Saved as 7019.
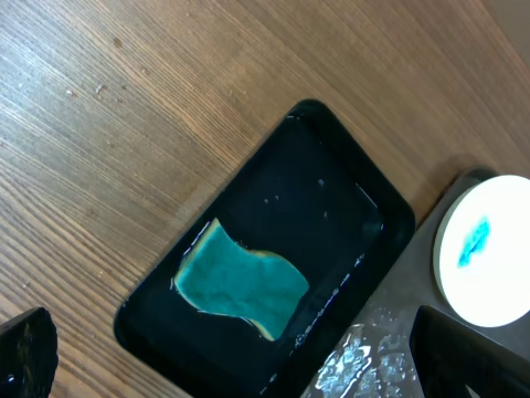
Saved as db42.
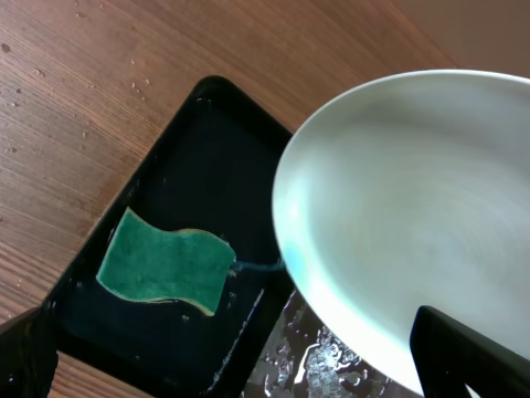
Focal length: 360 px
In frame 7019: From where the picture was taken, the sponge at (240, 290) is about 34.3 cm away.
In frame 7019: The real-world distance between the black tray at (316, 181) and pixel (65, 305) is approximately 26.1 cm.
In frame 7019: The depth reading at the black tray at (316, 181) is 37.9 cm.
